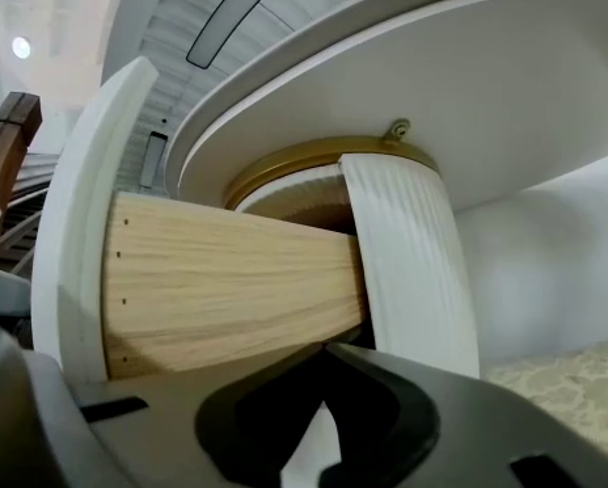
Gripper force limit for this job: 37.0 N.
**Question:** Please tell me the depth of pixel [391, 163] as seen from the camera. (in centimeters) No need to be exact.
**Answer:** In this image, the depth of pixel [391, 163] is roughly 18 centimetres.

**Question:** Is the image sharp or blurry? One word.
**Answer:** Blurry

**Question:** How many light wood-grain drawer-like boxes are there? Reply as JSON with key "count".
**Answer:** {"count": 1}

**Question:** how far between the fluted white column located at [410, 260] and pixel [336, 295]
(in centimeters) No need to be exact.
**Answer:** Straight-line distance, the fluted white column located at [410, 260] to pixel [336, 295]: 8 centimetres.

**Question:** in the picture how much farther away the fluted white column located at [410, 260] is than pixel [233, 287]
(in centimeters) No need to be exact.
**Answer:** The difference in camera distance, the fluted white column located at [410, 260] minus pixel [233, 287], is 6 centimetres.

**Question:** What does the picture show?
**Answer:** A wide-angle view past a dark gripper of a light wood-grain panel with a white front, sticking out beside a ribbed white curved surface with a gold band above it.

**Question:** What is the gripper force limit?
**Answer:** 37.0 N

**Question:** Measure how much further back pixel [488, 160] is relative to pixel [334, 102]. (in centimeters) No need to be exact.
**Answer:** The depth offset of pixel [488, 160] relative to pixel [334, 102] is 8 centimetres.

